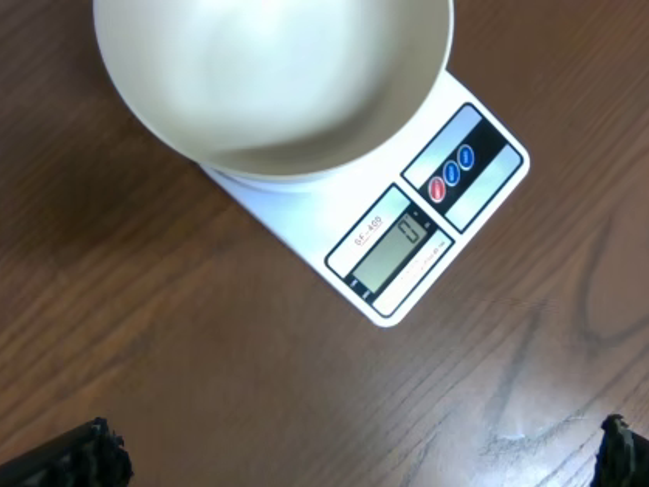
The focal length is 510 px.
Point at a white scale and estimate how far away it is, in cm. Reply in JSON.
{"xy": [383, 219], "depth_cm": 31.6}
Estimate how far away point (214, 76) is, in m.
0.289
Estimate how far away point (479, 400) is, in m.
0.333
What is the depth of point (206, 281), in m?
0.323
